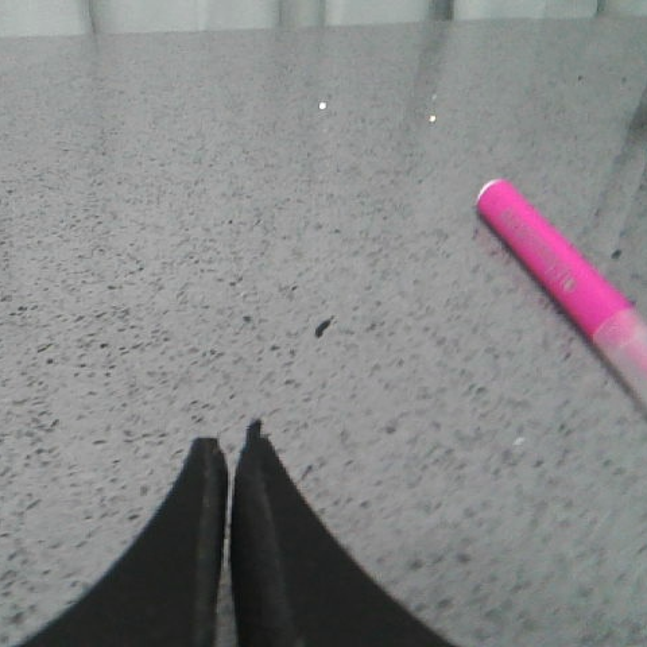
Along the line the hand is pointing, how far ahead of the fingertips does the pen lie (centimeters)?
9.8
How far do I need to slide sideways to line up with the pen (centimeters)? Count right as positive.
11.8
